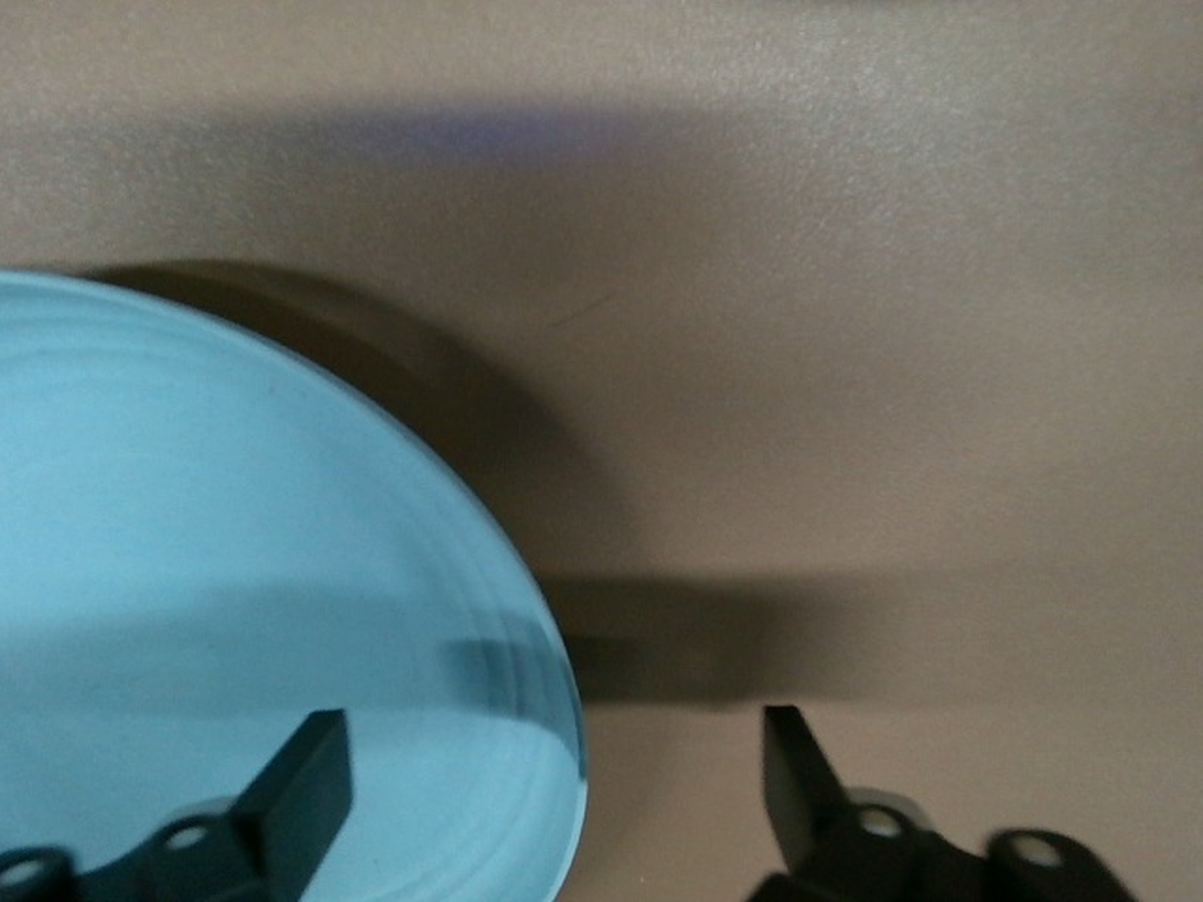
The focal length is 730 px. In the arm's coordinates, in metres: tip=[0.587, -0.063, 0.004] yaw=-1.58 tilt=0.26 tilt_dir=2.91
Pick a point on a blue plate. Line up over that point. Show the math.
Blue plate: at (239, 553)
Going straight down, the gripper lands at: (558, 718)
Offset right in the picture ≈ -0.068 m
Offset up in the picture ≈ 0.038 m
Picture right, in the arm's axes = (cos(yaw), sin(yaw)) = (cos(-1.58), sin(-1.58)) = (-0.009, -1.000)
Picture up, in the arm's axes = (-sin(yaw), cos(yaw)) = (1.000, -0.009)
Move = offset right * picture right + offset up * picture up = -0.068 * (-0.009, -1.000) + 0.038 * (1.000, -0.009) = (0.039, 0.068) m
Target = tip + move = (0.587, -0.063) + (0.039, 0.068) = (0.626, 0.005) m
Distance to move = sqrt(0.039^2 + 0.068^2) = 0.078 m
Lined up to begin with (within 0.02 m)? 0.078 >= 0.02, so no
